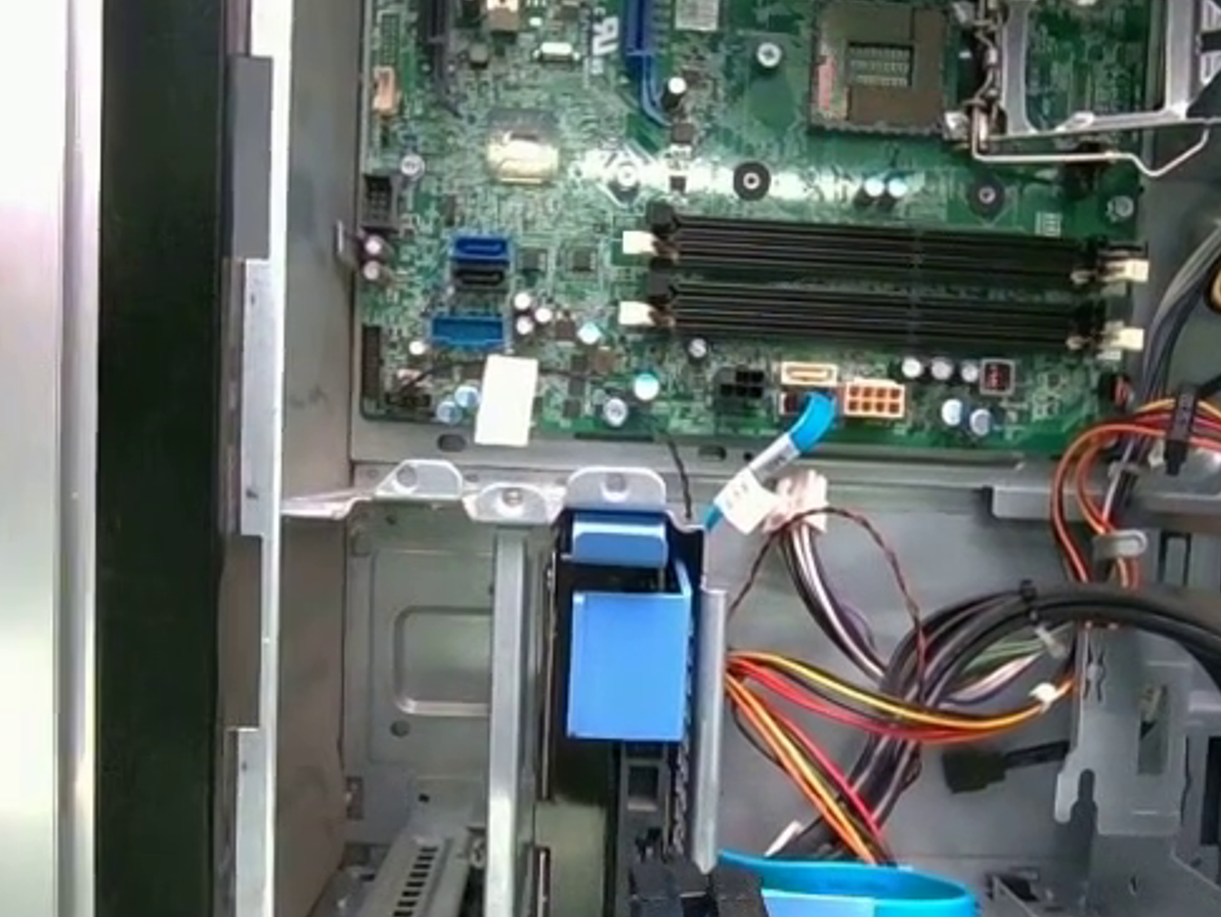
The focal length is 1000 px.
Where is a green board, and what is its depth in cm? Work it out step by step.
Pixel: (526, 136)
Edge pixels: (364, 159), (1138, 184)
Apparent size = sqrt((1138 - 364)^2 + (184 - 159)^2) = 774 px
Real size ≈ 24.2 cm
Depth = focal length * real size / apparent size = 1000 * 24.2 / 774 = 31.3 cm
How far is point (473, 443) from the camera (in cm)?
31.3
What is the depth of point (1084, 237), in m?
0.31
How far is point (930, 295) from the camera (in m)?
0.31
